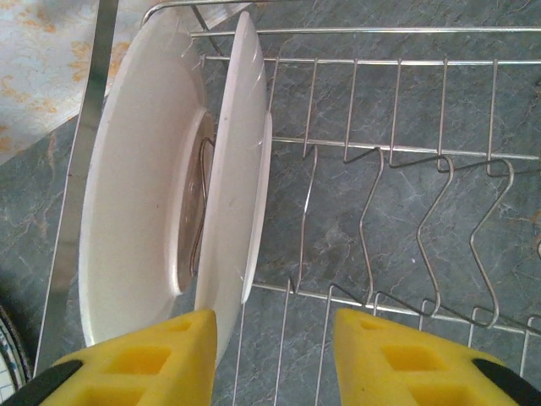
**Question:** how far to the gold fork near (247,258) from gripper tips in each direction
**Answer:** Gold fork not found.

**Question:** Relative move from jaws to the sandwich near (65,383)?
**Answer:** Not in the image.

**Question:** teleop check: sideways distance from claw to the pale plates near (152,169)?
**Answer:** 4.7 centimeters left.

